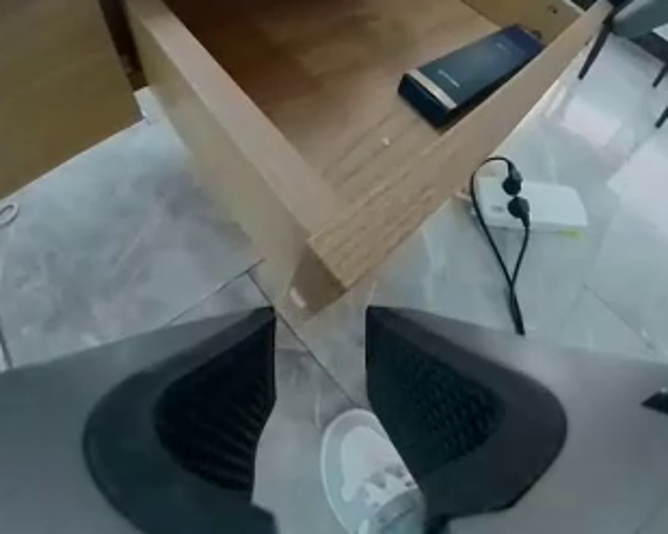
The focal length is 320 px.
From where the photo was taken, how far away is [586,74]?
2.703 ft

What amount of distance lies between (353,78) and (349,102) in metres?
0.025

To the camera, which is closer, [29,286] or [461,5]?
[461,5]

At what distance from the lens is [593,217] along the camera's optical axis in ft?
1.911

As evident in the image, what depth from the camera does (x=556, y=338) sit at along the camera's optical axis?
49.0 cm

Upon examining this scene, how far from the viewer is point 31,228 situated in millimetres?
488

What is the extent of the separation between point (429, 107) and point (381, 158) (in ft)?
0.179

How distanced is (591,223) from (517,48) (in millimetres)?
511

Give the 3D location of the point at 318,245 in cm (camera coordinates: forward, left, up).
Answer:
(9.1, 0.4, 0.6)

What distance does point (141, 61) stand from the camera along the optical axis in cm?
16.9

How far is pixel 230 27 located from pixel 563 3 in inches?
12.26

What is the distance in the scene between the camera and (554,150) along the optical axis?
0.649 m

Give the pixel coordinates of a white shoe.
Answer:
(370, 476)

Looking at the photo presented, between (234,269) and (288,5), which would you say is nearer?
(288,5)

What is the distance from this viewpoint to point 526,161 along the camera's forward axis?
62.6 centimetres

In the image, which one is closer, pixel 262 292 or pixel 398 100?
pixel 398 100

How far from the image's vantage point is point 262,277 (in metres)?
0.500

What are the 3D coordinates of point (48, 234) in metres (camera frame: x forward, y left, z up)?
(0.488, 0.519, 0.022)
